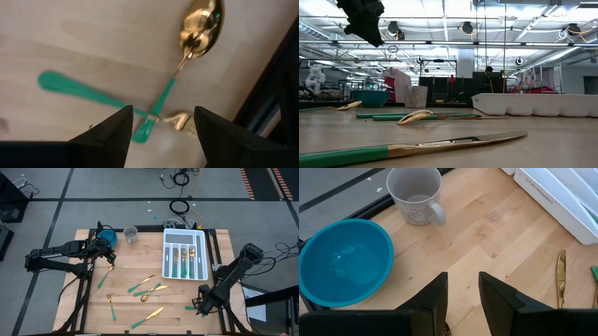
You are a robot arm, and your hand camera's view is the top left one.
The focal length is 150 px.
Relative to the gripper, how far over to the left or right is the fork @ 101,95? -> left: 6.2 cm
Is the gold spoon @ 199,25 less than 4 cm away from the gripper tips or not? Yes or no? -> no
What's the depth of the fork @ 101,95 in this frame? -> about 15.7 cm
